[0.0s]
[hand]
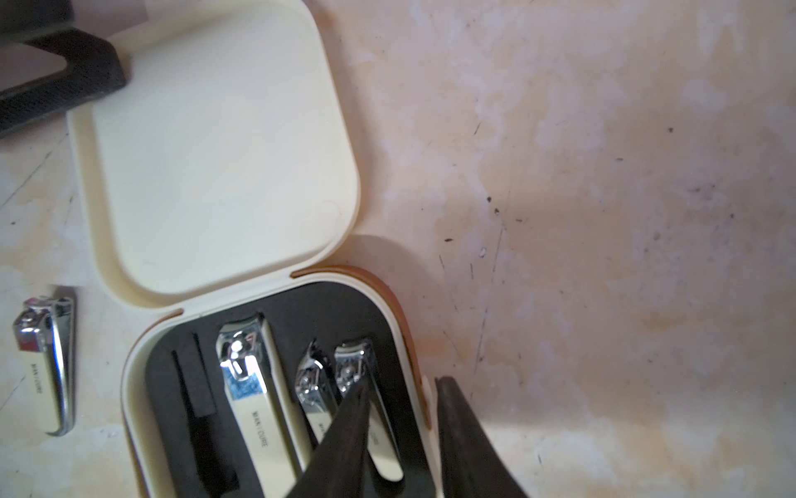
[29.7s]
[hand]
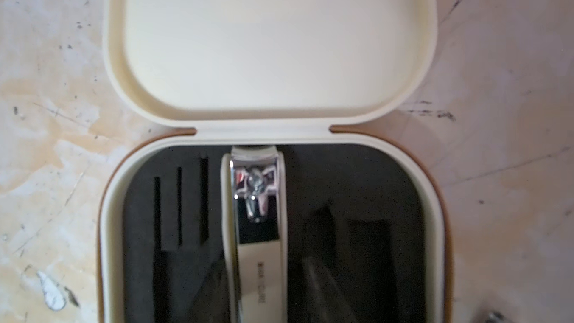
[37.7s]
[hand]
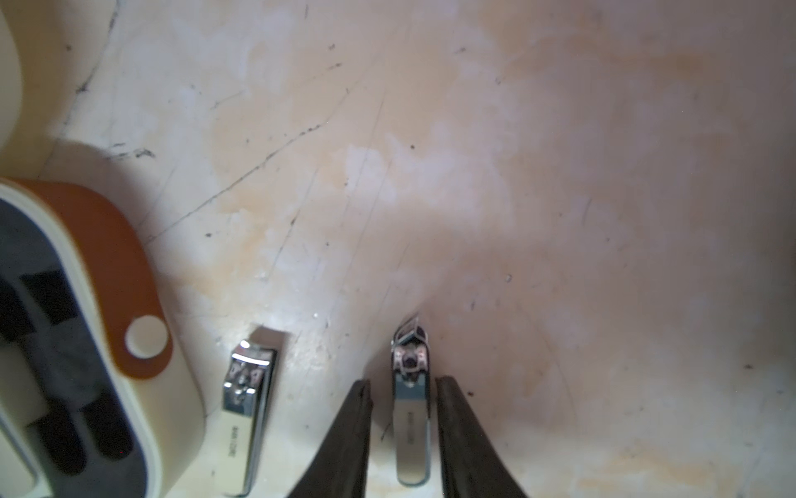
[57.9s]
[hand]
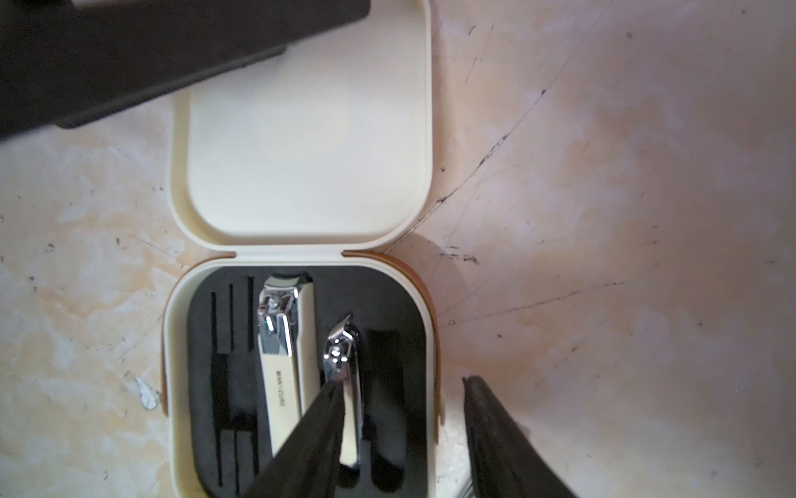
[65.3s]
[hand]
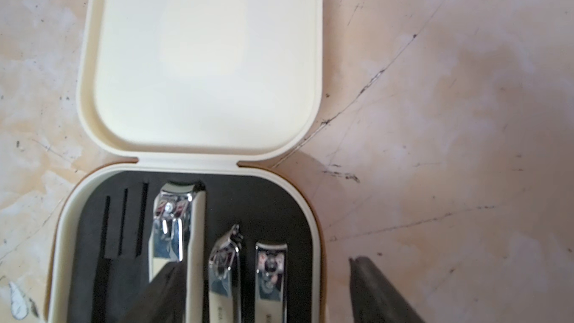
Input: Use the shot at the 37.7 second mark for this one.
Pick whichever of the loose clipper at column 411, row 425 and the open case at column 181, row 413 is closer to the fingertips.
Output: the loose clipper
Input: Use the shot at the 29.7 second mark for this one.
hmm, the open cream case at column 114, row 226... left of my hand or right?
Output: left
